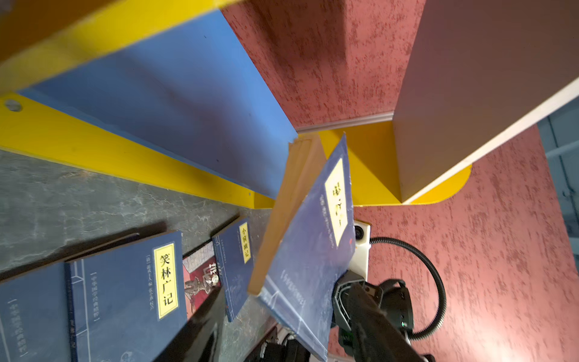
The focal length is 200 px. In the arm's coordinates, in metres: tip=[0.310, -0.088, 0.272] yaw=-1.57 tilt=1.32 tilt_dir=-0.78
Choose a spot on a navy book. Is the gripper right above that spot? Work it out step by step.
Navy book: at (232, 245)
Spot straight below the gripper: (12, 276)
Offset right in the image ≈ 0.325 m
Offset up in the image ≈ 0.024 m
Image right, in the arm's axes = (cos(yaw), sin(yaw)) = (cos(-1.57), sin(-1.57)) = (0.001, -1.000)
Image up, in the arm's axes = (-sin(yaw), cos(yaw)) = (1.000, 0.001)
Move = offset right × image right + offset up × image up = 0.325 × (0.001, -1.000) + 0.024 × (1.000, 0.001) = (0.024, -0.325) m
New position = tip + move = (0.310, -0.088) + (0.024, -0.325) = (0.334, -0.413) m
Distance to move = √(0.024² + (-0.325)²) = 0.326 m
Lined up (within 0.02 m)? 0.326 ≥ 0.02, so no
